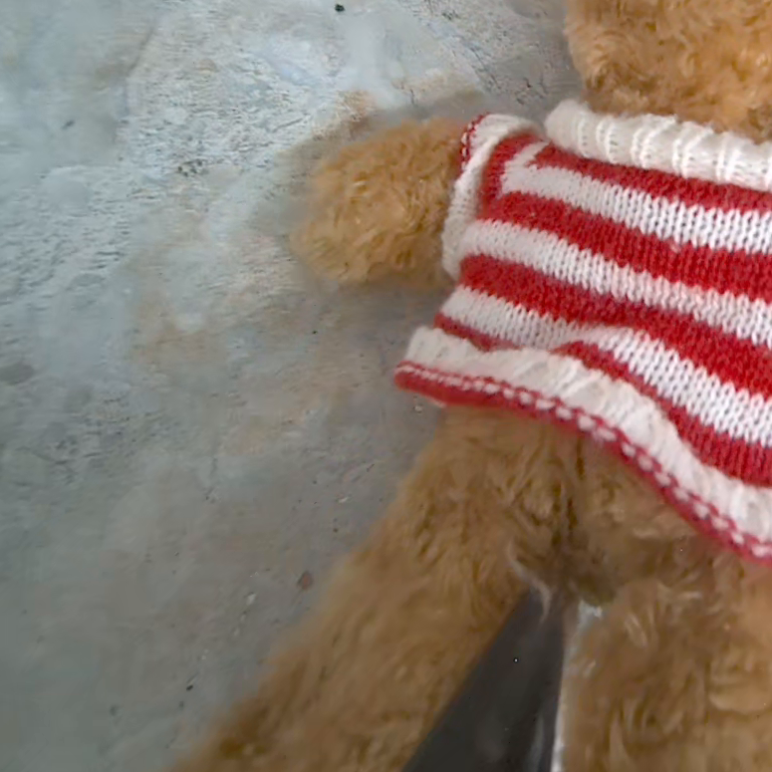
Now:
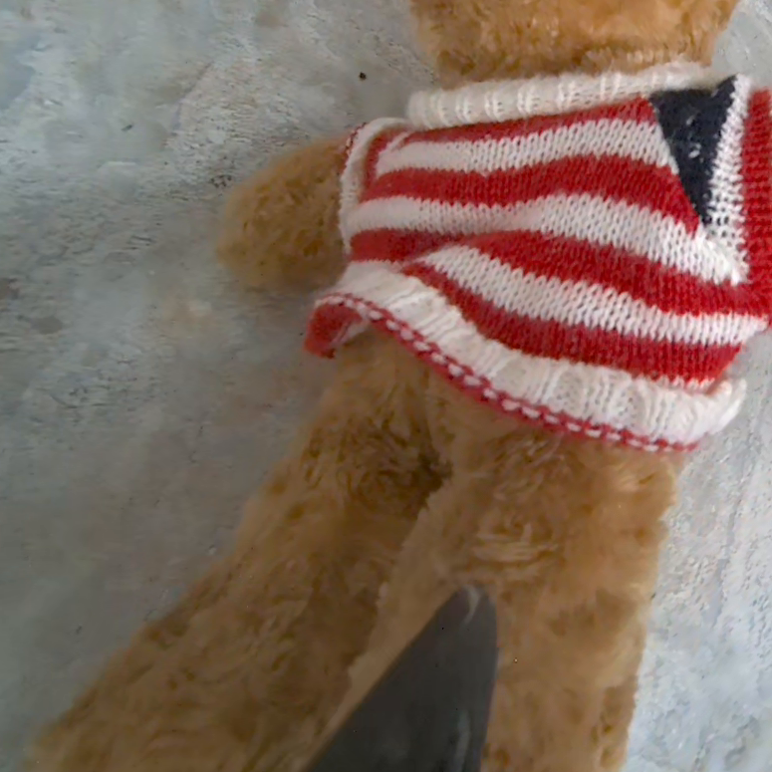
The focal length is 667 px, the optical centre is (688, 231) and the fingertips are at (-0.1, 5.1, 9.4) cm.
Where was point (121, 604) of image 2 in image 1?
[157, 674]
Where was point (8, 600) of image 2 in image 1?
[27, 689]
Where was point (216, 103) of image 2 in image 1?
[169, 75]
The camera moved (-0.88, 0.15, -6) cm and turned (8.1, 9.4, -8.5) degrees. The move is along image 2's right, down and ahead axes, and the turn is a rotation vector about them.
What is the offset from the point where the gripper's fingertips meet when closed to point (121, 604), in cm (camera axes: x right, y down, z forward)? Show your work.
In image 1: (157, 674)
Lens distortion: small
Without the rotation = (157, 674) rotated by (-8.1, -9.4, 8.5) degrees = (-230, 807)
Shift in x = -230 − 121 = -351 px
Pixels from centre = -230 − 688 = -918 px
Depth = (focal length × move right − pixels from centre × move ahead) / shift = (667 × (-0.88) − (-918) × (-6)) / (-351) = (-586.96 − 5508) / (-351) = -6094.96 / (-351) = 17.4 cm
Right of the camera ≈ -14.8 cm
Down from the camera ≈ 9.0 cm
Offset = (right, down, depth) − fingertips = (-14.8, 9.0, 17.4) − (-0.1, 5.1, 9.4) = (-14.7, 3.9, 8.0) cm
Is that point where the fingertips would close? no
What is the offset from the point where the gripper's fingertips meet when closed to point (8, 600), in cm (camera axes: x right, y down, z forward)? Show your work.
In image 1: (27, 689)
Lens distortion: small
Without the rotation = (27, 689) rotated by (-8.1, -9.4, 8.5) degrees = (-450, 825)
Shift in x = -450 − 8 = -458 px
Pixels from centre = -450 − 688 = -1138 px
Depth = (focal length × move right − pixels from centre × move ahead) / shift = (667 × (-0.88) − (-1138) × (-6)) / (-458) = (-586.96 − 6828) / (-458) = -7414.96 / (-458) = 16.2 cm
Right of the camera ≈ -16.6 cm
Down from the camera ≈ 8.3 cm
Offset = (right, down, depth) − fingertips = (-16.6, 8.3, 16.2) − (-0.1, 5.1, 9.4) = (-16.5, 3.2, 6.8) cm
Is that point where the fingertips would close? no
